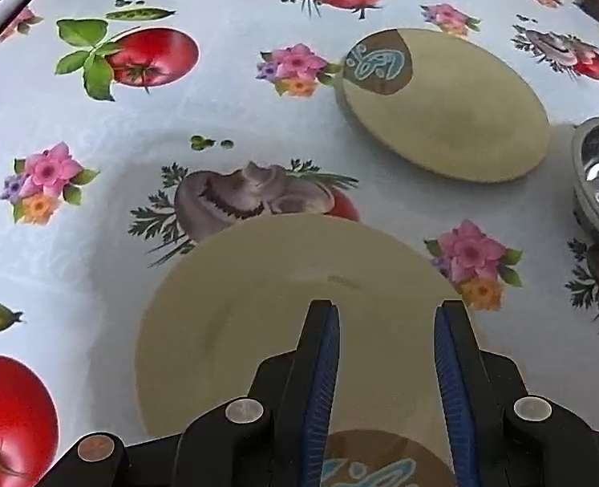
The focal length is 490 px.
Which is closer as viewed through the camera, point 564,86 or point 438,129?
point 438,129

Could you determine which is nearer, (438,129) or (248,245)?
(248,245)

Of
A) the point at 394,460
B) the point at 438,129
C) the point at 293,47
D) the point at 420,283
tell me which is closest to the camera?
the point at 394,460

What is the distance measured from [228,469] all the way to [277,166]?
224mm

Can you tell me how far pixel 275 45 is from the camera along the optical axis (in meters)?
0.337

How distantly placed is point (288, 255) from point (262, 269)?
1.4cm

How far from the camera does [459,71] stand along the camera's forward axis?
33.4 centimetres

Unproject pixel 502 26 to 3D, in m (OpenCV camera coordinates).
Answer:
(0.186, -0.202, 0.403)

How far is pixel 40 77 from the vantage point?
297 millimetres

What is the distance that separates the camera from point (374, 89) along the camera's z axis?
306mm

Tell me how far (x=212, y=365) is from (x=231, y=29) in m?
0.249

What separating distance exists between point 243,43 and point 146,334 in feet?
0.746

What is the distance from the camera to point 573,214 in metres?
0.287

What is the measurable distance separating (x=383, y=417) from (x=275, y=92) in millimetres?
210

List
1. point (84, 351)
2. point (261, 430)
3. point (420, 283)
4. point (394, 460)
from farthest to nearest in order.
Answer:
point (420, 283) > point (84, 351) > point (394, 460) > point (261, 430)

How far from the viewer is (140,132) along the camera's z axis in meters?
0.281

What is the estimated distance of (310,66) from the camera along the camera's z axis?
13.02 inches

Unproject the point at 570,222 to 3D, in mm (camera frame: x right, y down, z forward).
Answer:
(172, -11, 283)

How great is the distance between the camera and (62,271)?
231 millimetres

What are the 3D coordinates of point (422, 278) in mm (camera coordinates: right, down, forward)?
(59, 18, 233)

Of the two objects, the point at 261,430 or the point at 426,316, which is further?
the point at 426,316

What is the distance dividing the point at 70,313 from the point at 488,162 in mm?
254

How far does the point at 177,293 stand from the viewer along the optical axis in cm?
21.2
